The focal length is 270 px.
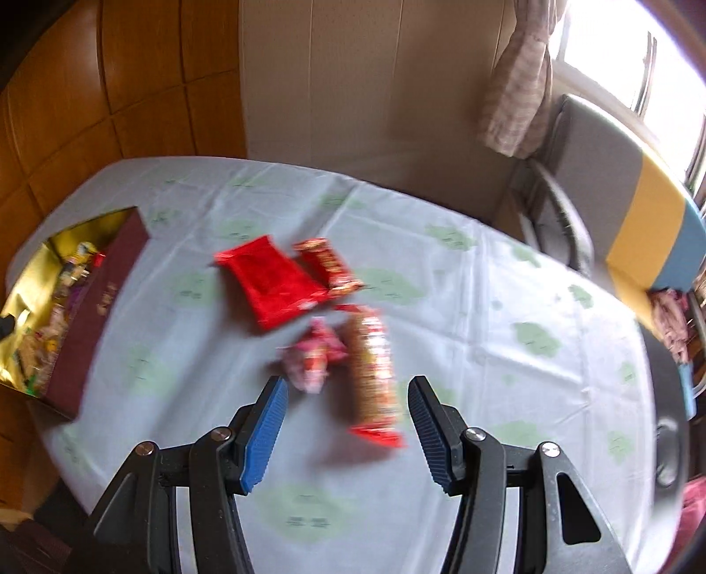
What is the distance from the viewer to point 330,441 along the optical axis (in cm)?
17.9

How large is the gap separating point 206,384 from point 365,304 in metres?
0.159

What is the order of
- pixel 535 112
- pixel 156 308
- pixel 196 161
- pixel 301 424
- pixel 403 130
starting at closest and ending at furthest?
pixel 301 424 < pixel 156 308 < pixel 196 161 < pixel 535 112 < pixel 403 130

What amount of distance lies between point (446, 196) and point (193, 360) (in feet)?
4.434

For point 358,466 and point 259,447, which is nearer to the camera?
point 259,447

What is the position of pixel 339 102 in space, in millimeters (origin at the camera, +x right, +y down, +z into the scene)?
(-37, -991, 1036)

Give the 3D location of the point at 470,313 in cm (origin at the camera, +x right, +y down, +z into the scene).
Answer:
(12.7, 0.5, 26.1)

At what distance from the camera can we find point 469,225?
355mm

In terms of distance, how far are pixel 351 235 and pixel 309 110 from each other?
1237 millimetres

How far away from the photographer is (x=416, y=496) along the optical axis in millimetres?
157

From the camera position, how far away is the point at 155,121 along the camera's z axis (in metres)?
0.719

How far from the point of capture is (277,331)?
22.8cm

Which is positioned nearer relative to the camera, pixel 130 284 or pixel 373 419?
pixel 373 419

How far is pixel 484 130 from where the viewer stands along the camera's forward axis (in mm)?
751

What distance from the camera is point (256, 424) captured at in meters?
0.079

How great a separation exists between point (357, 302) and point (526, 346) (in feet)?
0.614

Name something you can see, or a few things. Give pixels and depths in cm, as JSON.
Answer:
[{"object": "long biscuit roll", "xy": [371, 375], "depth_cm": 18.7}, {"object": "small pink packet", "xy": [311, 358], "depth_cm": 18.7}, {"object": "red bar", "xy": [329, 267], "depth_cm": 25.2}, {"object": "flat red pouch", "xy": [272, 281], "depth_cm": 23.7}]

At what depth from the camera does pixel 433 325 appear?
0.813 ft
